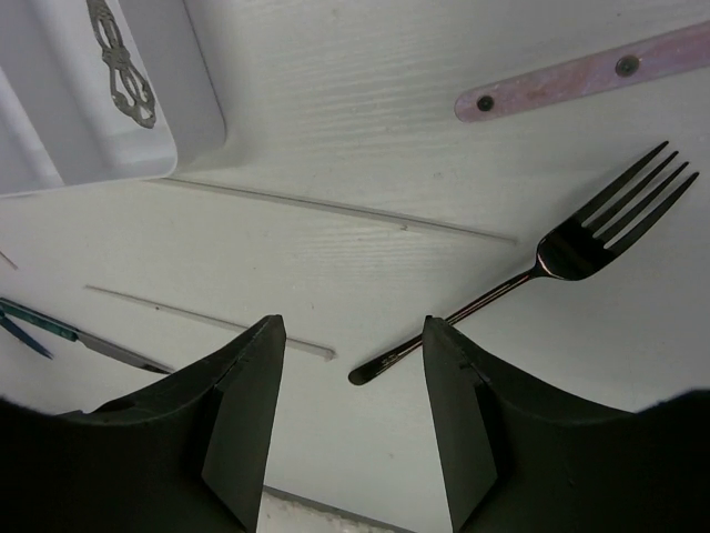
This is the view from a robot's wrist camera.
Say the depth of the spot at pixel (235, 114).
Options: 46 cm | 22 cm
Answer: 22 cm
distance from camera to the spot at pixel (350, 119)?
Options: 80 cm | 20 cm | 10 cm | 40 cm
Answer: 20 cm
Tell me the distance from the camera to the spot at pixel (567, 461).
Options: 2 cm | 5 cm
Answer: 5 cm
